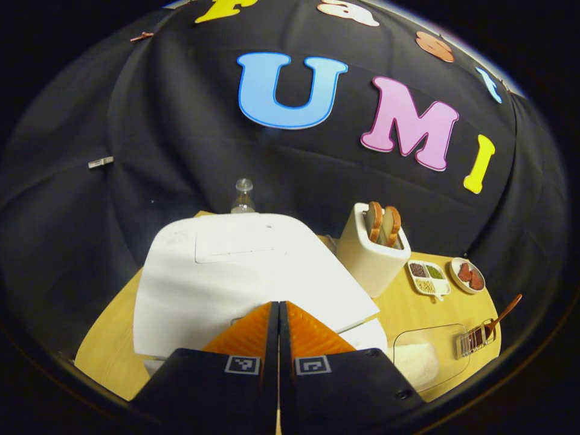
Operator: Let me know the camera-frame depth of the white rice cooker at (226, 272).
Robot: approx. 18.7 centimeters
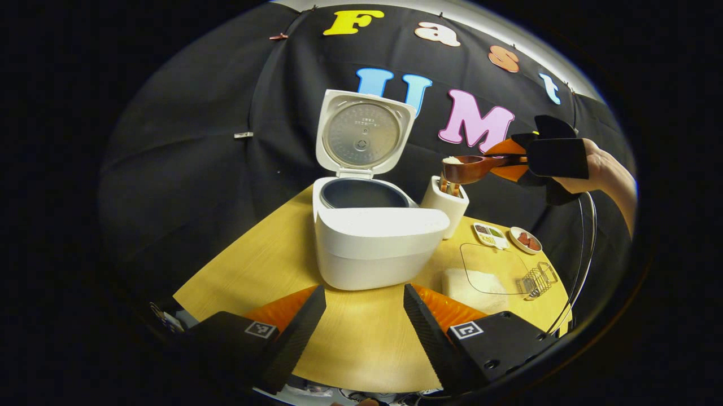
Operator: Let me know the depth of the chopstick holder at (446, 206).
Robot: approx. 48.7 centimeters
